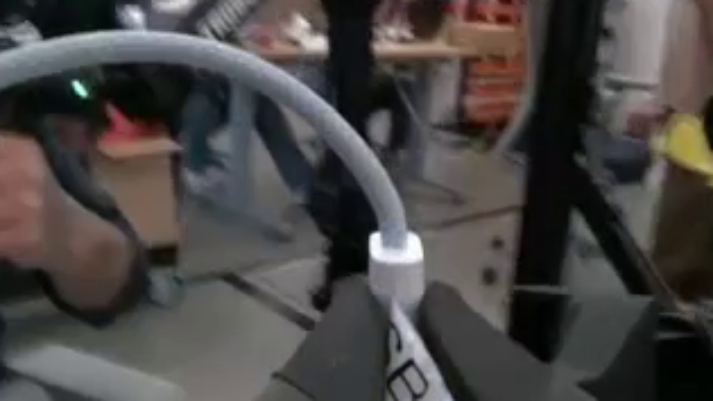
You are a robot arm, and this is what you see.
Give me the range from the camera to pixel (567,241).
I'd say 61.7cm.
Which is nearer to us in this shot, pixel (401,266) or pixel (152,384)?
pixel (401,266)
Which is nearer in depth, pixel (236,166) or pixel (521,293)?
Pixel (521,293) is in front.
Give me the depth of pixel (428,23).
It's roughly 431.4cm from the lens.
